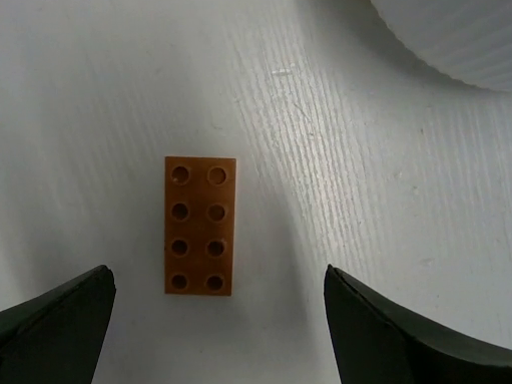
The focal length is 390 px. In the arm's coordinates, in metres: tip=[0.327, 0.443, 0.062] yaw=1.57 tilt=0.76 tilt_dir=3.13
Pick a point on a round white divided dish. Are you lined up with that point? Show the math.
Round white divided dish: pixel (487, 35)
Where the gripper would land if lowered vertically: (220, 259)
Gap right in the image ≈ 0.080 m
Gap up in the image ≈ 0.079 m
Image right, in the arm's axes = (cos(yaw), sin(yaw)) = (cos(1.57), sin(1.57)) = (0.001, 1.000)
Image up, in the arm's axes = (-sin(yaw), cos(yaw)) = (-1.000, 0.001)
Move = gap right × image right + gap up × image up = 0.080 × (0.001, 1.000) + 0.079 × (-1.000, 0.001) = (-0.079, 0.080) m
Target = tip + move = (0.327, 0.443) + (-0.079, 0.080) = (0.248, 0.523) m
Length of the move = √((-0.079)² + 0.080²) = 0.112 m
Lined up (within 0.02 m)? 0.112 ≥ 0.02, so no
